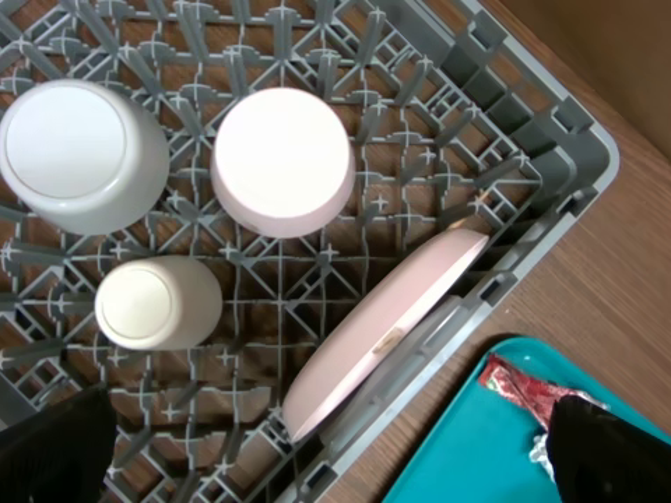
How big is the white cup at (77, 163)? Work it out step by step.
Physical size ≈ 10.3 cm
Edge pixels: (49, 222), (113, 93)
Size in pixels = √((113 − 49)² + (222 − 93)²) = 144 px
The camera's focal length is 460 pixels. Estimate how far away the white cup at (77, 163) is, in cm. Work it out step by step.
Distance = focal length × physical size / size in pixels = 460 × 10.3 / 144 = 32.9 cm
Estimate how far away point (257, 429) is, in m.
0.39
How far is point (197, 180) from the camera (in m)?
0.40
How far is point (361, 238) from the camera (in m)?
0.42
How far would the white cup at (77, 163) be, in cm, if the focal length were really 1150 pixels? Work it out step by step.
Distance = focal length × physical size / size in pixels = 1150 × 10.3 / 144 = 82.3 cm
